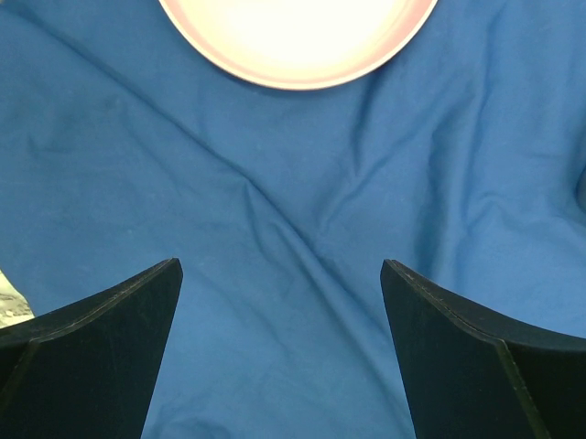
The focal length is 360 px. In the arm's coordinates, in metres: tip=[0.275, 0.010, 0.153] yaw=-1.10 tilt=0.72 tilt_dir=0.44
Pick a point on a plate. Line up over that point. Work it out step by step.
Plate: pixel (289, 45)
Going straight down, the gripper lands at: (282, 220)
Gap right in the image ≈ 0.006 m
Gap up in the image ≈ 0.129 m
Image right, in the arm's axes = (cos(yaw), sin(yaw)) = (cos(-1.10), sin(-1.10)) = (0.454, -0.891)
Image up, in the arm's axes = (-sin(yaw), cos(yaw)) = (0.891, 0.454)
Move = gap right × image right + gap up × image up = 0.006 × (0.454, -0.891) + 0.129 × (0.891, 0.454) = (0.118, 0.053) m
Goal = tip + move = (0.275, 0.010) + (0.118, 0.053) = (0.393, 0.063) m
Distance to move = √(0.118² + 0.053²) = 0.129 m
Already lined up (within 0.02 m)? 0.129 ≥ 0.02, so no
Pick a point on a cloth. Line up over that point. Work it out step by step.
Cloth: pixel (438, 164)
Going straight down, the gripper lands at: (282, 220)
Gap right in the image ≈ 0.120 m
Gap up in the image ≈ 0.043 m
Image right, in the arm's axes = (cos(yaw), sin(yaw)) = (cos(-1.10), sin(-1.10)) = (0.454, -0.891)
Image up, in the arm's axes = (-sin(yaw), cos(yaw)) = (0.891, 0.454)
Move = gap right × image right + gap up × image up = 0.120 × (0.454, -0.891) + 0.043 × (0.891, 0.454) = (0.093, -0.087) m
Goal = tip + move = (0.275, 0.010) + (0.093, -0.087) = (0.368, -0.077) m
Distance to move = √(0.093² + (-0.087)²) = 0.127 m
Already lined up (within 0.02 m)? 0.127 ≥ 0.02, so no
